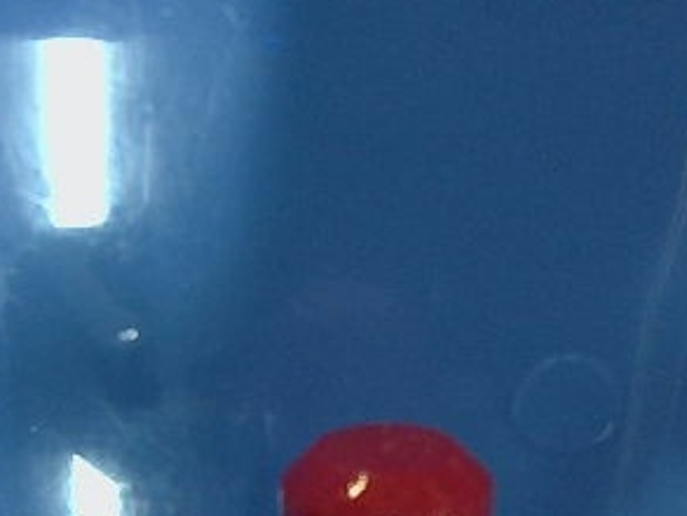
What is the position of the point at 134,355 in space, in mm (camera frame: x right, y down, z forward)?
(-30, 14, 155)

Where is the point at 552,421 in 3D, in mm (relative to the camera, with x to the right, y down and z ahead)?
(31, 25, 164)

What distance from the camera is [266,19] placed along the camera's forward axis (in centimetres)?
14.3

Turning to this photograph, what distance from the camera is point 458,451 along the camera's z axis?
5.43 inches

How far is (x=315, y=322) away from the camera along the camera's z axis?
15.6 centimetres

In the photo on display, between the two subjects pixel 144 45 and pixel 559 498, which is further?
pixel 559 498

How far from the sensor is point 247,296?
15.4 cm

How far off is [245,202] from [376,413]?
0.123 feet

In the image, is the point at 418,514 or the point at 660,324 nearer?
the point at 418,514

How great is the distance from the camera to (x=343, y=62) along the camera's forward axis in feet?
0.477

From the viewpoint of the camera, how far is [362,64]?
0.146 meters

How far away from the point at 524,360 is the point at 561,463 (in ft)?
0.061

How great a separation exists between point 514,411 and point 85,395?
0.208ft

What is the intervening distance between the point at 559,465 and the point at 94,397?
2.79 inches

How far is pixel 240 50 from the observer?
0.144 m

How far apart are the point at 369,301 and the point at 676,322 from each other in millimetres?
45

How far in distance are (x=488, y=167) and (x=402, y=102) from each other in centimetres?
1.5

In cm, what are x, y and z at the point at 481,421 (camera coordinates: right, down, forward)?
(2.1, 2.4, 16.3)

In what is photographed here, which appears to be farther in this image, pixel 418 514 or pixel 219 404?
pixel 219 404

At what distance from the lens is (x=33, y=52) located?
141mm

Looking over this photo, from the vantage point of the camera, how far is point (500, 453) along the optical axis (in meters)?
0.165
